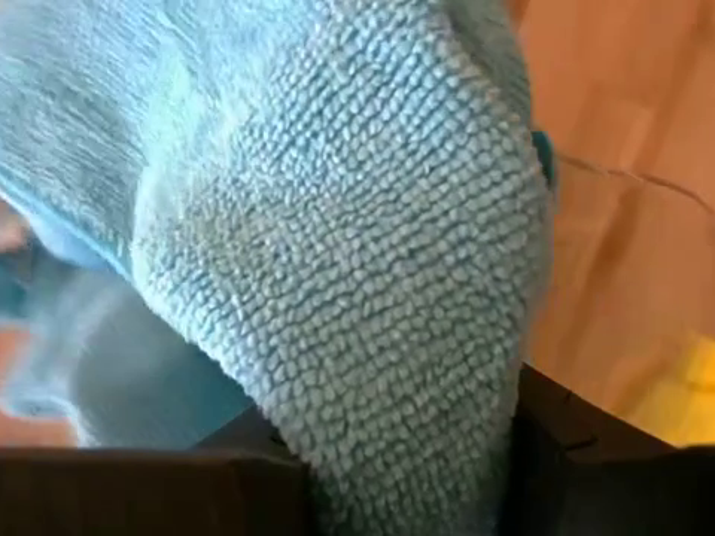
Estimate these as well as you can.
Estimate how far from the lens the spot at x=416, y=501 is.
6.3 centimeters
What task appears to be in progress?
The gripper appears to be picking up or handling a piece of fabric.
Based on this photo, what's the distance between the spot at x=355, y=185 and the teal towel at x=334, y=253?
1.1 centimeters
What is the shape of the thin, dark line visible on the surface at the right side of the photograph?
It is long, narrow and slightly wavy.
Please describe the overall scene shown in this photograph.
A light blue, textured cloth fills much of the view and is held between dark gripper jaws at the bottom edge. Behind it is an orange-brown surface that resembles wood, with more blue fabric at the left and a blurry yellow item at the lower right.
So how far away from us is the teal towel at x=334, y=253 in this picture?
6.8 centimeters
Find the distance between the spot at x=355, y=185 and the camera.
7.1 centimeters
